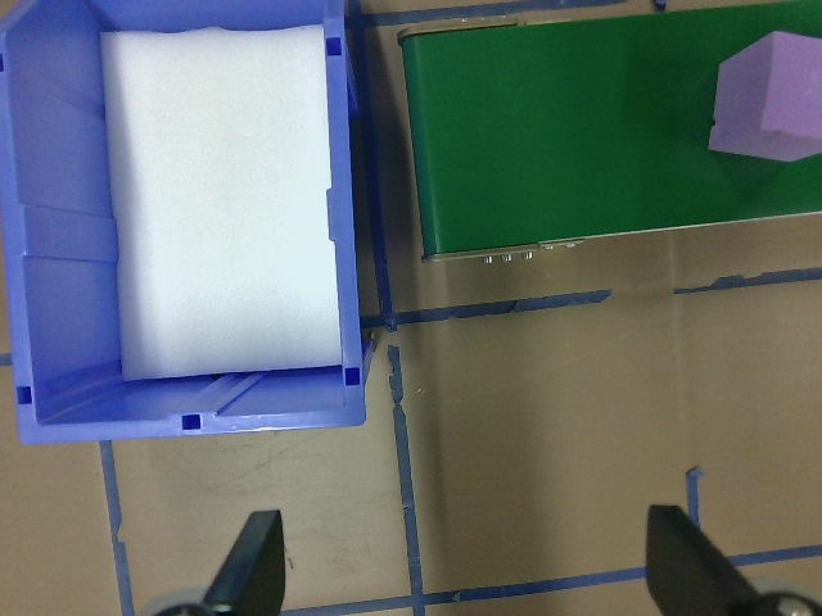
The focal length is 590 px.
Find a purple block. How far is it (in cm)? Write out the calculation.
Pixel: (768, 89)
Edge pixels: (764, 157), (781, 32)
Apparent size = sqrt((781 - 764)**2 + (157 - 32)**2) = 126 px
Physical size ~ 7.8 cm
Depth = focal length * physical size / apparent size = 590 * 7.8 / 126 = 36.5 cm
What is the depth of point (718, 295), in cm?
49.2
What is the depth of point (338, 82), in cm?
34.2
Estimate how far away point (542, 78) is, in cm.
41.1
